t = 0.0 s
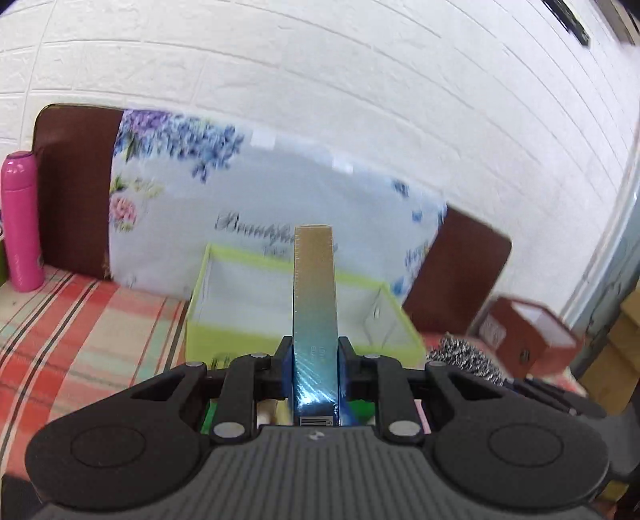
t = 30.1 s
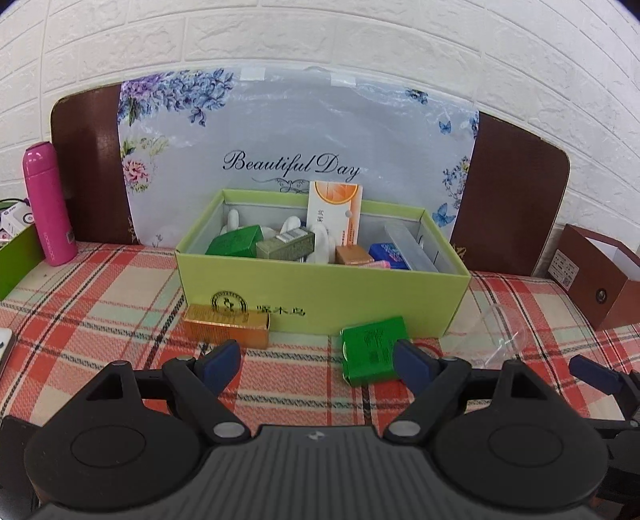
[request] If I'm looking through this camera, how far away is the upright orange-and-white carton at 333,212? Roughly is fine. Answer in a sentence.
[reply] The upright orange-and-white carton at 333,212 lies at roughly 0.36 metres from the camera.
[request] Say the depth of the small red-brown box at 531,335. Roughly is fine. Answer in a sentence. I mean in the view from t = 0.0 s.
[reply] The estimated depth of the small red-brown box at 531,335 from the camera is 0.47 metres.
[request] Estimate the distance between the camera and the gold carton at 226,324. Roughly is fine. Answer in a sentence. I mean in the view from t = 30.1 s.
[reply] Along the camera's viewing axis, the gold carton at 226,324 is 0.26 metres out.
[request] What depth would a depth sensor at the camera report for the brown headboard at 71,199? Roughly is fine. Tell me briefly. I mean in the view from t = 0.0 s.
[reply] The brown headboard at 71,199 sits 0.31 metres from the camera.
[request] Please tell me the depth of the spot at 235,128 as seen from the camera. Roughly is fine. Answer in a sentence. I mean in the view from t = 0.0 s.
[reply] Seen from the camera, the spot at 235,128 lies at a depth of 0.32 metres.
